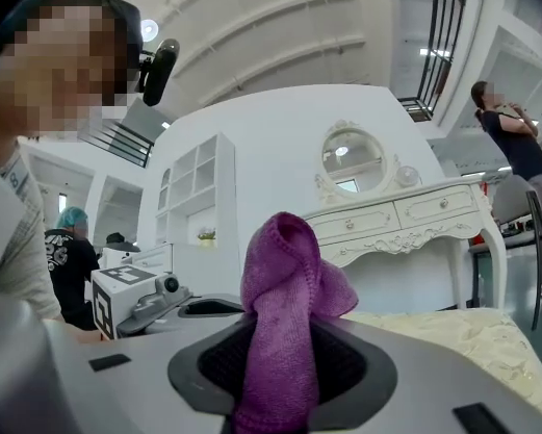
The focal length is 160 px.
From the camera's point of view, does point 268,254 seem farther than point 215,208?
No

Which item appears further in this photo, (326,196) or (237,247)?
(237,247)

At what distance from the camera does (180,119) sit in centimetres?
273.3

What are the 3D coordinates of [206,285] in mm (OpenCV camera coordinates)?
(-408, 418, 889)

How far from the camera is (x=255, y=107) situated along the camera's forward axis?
1732 millimetres

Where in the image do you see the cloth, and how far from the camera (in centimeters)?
[284,280], 9.7 centimeters

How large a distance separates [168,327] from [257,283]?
3.35 inches

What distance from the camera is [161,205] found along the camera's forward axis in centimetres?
161.1

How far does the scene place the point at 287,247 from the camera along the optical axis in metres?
0.097

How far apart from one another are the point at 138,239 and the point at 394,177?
3.298 metres

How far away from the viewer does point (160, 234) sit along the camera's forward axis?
1.503 metres

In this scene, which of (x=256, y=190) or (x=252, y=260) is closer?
(x=252, y=260)

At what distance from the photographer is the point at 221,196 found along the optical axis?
4.152 feet

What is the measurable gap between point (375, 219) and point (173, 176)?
6.284ft

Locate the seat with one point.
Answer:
(467,349)

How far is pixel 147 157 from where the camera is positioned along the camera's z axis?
119.18 inches

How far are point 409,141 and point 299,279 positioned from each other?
4.683 feet

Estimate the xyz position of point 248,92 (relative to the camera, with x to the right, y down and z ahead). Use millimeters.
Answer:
(-823, -4254, 4709)

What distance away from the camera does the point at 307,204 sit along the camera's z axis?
1.125 metres
